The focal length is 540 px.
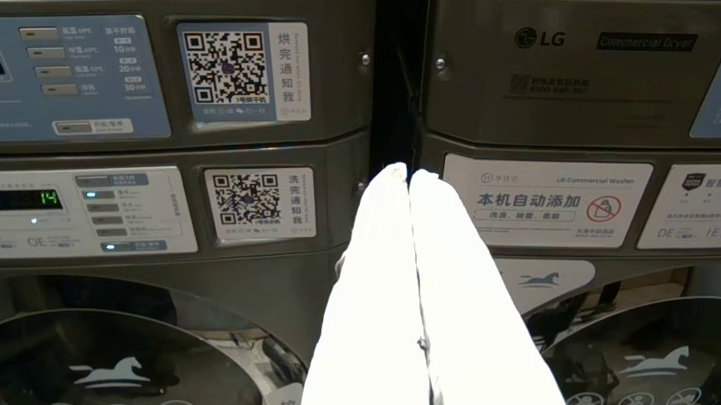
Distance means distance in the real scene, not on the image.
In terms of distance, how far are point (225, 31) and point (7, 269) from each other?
351 mm

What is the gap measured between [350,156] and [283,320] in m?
0.229

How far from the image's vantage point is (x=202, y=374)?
27.62 inches

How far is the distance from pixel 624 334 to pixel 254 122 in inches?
20.90

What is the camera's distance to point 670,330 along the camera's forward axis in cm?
68.3

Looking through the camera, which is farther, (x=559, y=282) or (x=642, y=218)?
(x=559, y=282)

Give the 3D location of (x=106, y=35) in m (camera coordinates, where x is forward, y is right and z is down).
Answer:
(0.408, -0.190, -0.125)

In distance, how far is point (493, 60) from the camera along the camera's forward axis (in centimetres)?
43.8

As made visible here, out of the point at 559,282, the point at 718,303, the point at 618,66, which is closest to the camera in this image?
the point at 618,66

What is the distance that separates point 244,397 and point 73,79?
0.476m

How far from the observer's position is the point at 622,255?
22.37 inches

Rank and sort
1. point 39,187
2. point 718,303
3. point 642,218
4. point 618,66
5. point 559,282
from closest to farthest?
point 618,66 → point 39,187 → point 642,218 → point 559,282 → point 718,303

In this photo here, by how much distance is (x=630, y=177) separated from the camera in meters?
0.508

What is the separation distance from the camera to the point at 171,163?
0.483 m

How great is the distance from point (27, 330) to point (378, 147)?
47.8 centimetres

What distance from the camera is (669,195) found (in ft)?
1.709

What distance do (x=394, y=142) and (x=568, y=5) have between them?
204mm

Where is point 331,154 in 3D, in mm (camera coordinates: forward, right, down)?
(499, -28, -44)

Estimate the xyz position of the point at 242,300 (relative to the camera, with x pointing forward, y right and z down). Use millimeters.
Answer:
(601, -133, 109)

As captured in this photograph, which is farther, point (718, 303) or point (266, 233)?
point (718, 303)

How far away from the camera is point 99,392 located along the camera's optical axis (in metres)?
0.714

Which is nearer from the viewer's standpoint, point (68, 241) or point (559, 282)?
point (68, 241)

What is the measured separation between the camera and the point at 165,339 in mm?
658
